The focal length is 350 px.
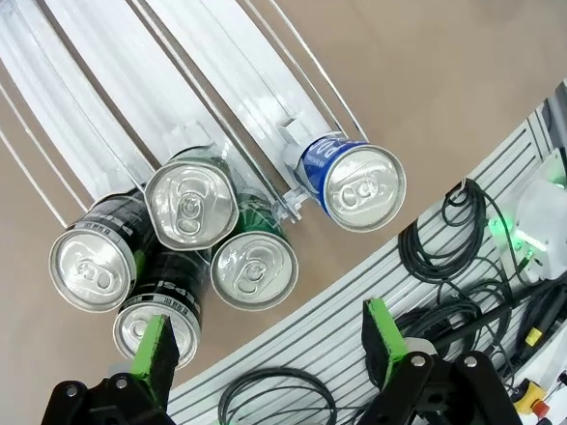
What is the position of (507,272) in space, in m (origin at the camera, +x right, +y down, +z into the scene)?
(0.439, 0.119, 0.581)

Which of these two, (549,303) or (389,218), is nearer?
(389,218)

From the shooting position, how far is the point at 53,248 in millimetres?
172

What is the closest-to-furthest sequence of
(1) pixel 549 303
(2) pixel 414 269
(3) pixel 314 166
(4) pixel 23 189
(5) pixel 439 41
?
(3) pixel 314 166 → (4) pixel 23 189 → (5) pixel 439 41 → (2) pixel 414 269 → (1) pixel 549 303

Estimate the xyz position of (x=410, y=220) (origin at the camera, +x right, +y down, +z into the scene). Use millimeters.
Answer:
(137, 9, 364)

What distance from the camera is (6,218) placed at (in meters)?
0.293

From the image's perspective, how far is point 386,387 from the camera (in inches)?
3.60

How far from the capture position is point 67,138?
27.9 cm

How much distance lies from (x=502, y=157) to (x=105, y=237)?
1.986 feet

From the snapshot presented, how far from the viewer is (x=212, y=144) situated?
0.988 feet

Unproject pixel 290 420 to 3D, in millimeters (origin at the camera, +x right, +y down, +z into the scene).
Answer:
(15, 402, 595)

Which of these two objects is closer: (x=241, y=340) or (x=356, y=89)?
(x=356, y=89)

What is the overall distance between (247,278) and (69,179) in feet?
0.732

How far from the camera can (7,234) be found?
297mm

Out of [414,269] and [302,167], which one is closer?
[302,167]

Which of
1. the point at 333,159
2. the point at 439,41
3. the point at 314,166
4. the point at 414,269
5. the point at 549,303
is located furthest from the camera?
the point at 549,303

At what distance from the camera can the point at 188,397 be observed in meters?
0.552

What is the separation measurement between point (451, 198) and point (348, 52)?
31.4cm

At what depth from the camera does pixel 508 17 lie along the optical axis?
32.3 cm

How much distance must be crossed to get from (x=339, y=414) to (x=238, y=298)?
1.833ft

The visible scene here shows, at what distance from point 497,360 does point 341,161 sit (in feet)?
2.498

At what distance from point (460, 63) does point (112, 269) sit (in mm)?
382

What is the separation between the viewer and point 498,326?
61.4 centimetres
